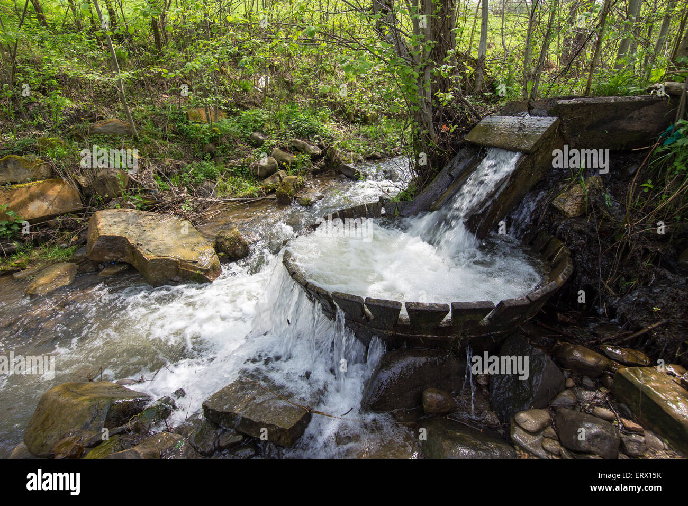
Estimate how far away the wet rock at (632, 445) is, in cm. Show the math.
Edges: (621, 445), (646, 445)
Real size ≈ 18.0 cm
Apparent size = 646 − 621 = 25 px
Focal length ≈ 320 px
Depth = focal length × real size / apparent size = 320 × 18.0 / 25 = 230.4 cm
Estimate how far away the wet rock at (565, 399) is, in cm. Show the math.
Edges: (551, 402), (577, 402)
Real size ≈ 22.0 cm
Apparent size = 577 − 551 = 26 px
Depth = focal length × real size / apparent size = 320 × 22.0 / 26 = 270.8 cm
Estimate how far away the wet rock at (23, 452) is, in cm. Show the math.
Edges: (8, 457), (35, 457)
Real size ≈ 22.9 cm
Apparent size = 35 − 8 = 27 px
Depth = focal length × real size / apparent size = 320 × 22.9 / 27 = 271.4 cm
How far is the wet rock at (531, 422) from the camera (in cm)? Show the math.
Edges: (515, 423), (550, 417)
Real size ≈ 28.5 cm
Apparent size = √((550 − 515)² + (423 − 417)²) = 36 px
Depth = focal length × real size / apparent size = 320 × 28.5 / 36 = 253.3 cm
